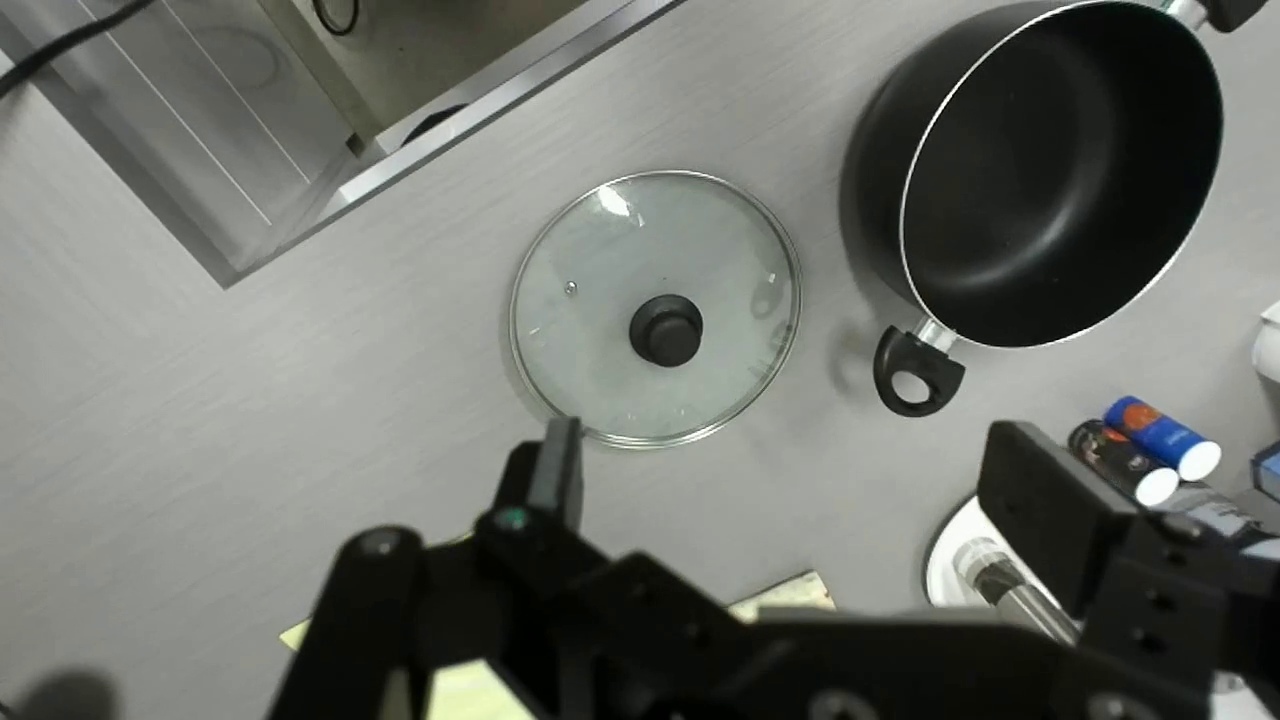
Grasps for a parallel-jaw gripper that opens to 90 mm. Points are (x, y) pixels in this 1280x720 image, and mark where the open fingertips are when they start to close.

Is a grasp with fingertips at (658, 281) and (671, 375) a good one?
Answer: Yes

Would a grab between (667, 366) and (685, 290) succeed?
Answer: Yes

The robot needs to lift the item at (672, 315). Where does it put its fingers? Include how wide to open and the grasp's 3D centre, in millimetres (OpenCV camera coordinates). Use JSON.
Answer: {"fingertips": [[619, 326], [712, 331]], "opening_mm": 81, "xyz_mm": [21, -28, 616]}

